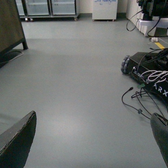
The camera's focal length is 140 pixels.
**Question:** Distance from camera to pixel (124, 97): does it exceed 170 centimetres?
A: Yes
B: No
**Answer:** B

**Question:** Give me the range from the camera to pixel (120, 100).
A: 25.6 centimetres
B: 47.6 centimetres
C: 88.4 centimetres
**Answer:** C

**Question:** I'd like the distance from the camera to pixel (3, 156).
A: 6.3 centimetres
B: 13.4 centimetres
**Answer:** A

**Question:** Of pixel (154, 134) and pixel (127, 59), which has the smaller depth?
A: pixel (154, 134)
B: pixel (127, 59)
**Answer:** A

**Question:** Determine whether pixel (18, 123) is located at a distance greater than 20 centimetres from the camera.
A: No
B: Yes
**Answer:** A

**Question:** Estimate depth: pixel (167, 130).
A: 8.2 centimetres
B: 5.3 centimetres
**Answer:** A

